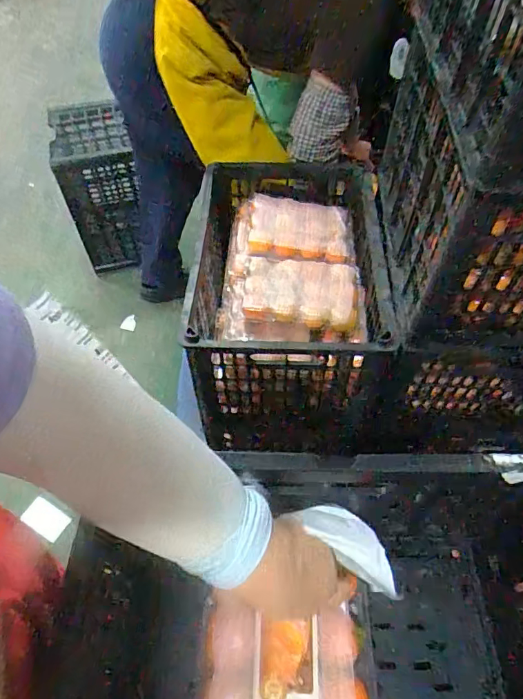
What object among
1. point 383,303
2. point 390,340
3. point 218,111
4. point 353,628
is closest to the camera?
point 353,628

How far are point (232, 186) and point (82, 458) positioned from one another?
0.922 meters

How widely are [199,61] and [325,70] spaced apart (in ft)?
0.831

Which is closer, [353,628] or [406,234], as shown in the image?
[353,628]

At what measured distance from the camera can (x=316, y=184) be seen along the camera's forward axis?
110.3cm

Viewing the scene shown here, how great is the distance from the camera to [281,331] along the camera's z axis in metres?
0.862

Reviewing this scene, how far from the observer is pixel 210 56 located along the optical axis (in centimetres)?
91.4

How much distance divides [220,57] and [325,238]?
0.395m

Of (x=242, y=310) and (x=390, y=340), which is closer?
(x=390, y=340)

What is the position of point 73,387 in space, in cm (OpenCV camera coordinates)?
(-11.9, 2.4, 29.8)

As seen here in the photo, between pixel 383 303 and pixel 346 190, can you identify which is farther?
pixel 346 190

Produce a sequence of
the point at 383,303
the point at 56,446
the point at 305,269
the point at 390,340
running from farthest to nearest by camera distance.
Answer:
1. the point at 305,269
2. the point at 383,303
3. the point at 390,340
4. the point at 56,446

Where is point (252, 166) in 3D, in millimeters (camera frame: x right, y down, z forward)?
(-21, -419, 1076)

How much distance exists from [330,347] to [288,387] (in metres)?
0.173

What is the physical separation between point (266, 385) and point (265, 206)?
39.3cm

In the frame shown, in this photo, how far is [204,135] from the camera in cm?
111.5

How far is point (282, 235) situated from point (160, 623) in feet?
2.401

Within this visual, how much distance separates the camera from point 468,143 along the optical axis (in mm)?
595

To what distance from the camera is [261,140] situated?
1070 millimetres

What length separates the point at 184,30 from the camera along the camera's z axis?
2.868 feet

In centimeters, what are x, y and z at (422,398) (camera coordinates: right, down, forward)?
(31.1, 9.4, 90.4)

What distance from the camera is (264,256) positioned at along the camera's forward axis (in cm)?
93.4

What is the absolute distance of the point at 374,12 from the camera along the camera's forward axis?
0.747 m
